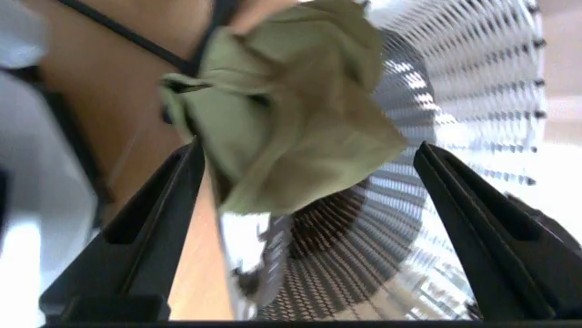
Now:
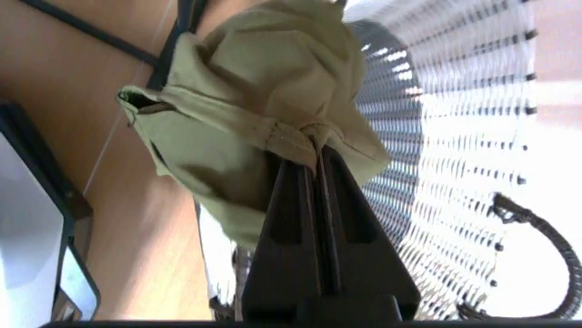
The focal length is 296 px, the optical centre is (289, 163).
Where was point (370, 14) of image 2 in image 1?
[387, 24]
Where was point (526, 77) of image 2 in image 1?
[535, 83]
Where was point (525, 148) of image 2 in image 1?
[534, 149]
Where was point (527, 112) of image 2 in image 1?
[537, 116]
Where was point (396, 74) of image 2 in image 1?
[410, 82]
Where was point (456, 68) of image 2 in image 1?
[468, 76]
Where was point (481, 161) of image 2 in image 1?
[491, 164]
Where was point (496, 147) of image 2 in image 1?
[506, 150]
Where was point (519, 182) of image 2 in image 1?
[529, 183]
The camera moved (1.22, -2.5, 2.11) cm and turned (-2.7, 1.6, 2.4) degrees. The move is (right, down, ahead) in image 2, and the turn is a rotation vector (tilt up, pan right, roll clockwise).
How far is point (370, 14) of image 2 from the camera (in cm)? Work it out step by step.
Same point in image 1: (387, 24)
Lens distortion: small
With the camera's turn undone = (387, 24) rotated by (2.7, -1.6, -2.4) degrees = (374, 4)
Shift in y = 4 - 14 = -10 px
Pixels from centre = 4 - 163 = -159 px
Depth = (focal length * move down - pixels from centre * move ahead) / shift = (296 * (-2.5) - (-159) * 2.11) / (-10) = (-740 - (-335.49)) / (-10) = -404.51 / (-10) = 40.5 cm
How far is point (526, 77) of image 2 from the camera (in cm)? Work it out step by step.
Same point in image 1: (535, 83)
Lens distortion: small
With the camera's turn undone = (535, 83) rotated by (2.7, -1.6, -2.4) degrees = (521, 60)
Shift in y = 60 - 77 = -17 px
Pixels from centre = 60 - 163 = -103 px
Depth = (focal length * move down - pixels from centre * move ahead) / shift = (296 * (-2.5) - (-103) * 2.11) / (-17) = (-740 - (-217.33)) / (-17) = -522.67 / (-17) = 30.7 cm
